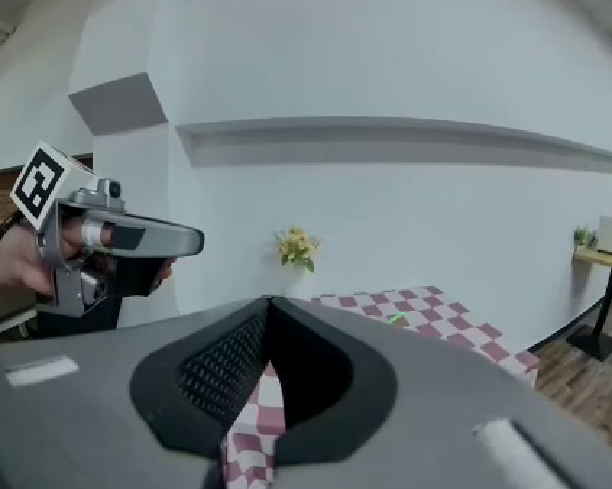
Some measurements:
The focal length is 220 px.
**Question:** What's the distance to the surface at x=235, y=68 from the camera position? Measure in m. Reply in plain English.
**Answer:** 0.603 m.

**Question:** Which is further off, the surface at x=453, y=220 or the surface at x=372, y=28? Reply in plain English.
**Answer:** The surface at x=453, y=220 is further.

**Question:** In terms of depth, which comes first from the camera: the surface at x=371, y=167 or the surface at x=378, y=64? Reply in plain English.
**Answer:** I'd say the surface at x=378, y=64.

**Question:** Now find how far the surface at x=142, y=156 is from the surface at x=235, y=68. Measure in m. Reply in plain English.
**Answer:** Best guess: 0.494 m.

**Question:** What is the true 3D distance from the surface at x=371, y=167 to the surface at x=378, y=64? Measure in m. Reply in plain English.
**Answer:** About 0.419 m.

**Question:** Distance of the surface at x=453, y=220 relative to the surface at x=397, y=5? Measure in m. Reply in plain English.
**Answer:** I get 1.022 m.

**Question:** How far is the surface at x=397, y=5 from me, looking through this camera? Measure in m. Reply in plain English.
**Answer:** 0.570 m.

